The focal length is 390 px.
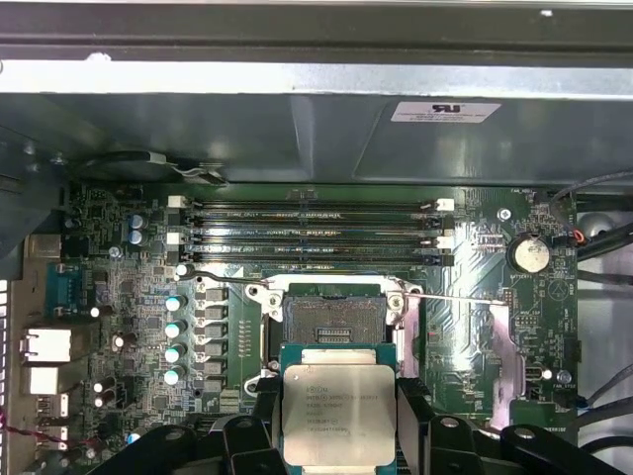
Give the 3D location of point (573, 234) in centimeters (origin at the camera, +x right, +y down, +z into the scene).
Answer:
(14.3, -0.5, 21.6)

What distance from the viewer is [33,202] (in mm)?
173

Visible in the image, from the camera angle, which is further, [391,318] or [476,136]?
[391,318]

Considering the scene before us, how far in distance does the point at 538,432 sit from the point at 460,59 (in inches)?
3.73

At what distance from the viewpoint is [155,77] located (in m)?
0.082

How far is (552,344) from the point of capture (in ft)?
0.753

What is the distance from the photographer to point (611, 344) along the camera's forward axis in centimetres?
24.3

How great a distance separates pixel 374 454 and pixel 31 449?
0.189 meters

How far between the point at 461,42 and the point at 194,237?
17.9 cm

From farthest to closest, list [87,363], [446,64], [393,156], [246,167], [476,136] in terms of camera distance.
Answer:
[87,363], [246,167], [393,156], [476,136], [446,64]

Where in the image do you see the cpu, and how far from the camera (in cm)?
[338, 410], 14.4 cm

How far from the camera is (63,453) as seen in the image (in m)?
0.219

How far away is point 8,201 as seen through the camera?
160 millimetres

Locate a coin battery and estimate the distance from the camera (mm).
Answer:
(528,253), 225 mm

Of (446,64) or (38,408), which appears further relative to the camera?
(38,408)

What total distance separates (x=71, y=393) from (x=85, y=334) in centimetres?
3.4

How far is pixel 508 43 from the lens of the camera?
0.082 m

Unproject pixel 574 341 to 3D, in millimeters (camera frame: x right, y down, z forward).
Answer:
(151, 58, 227)

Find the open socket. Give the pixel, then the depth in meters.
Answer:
(334, 319), 0.227 meters

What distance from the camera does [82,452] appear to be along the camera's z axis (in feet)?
0.744
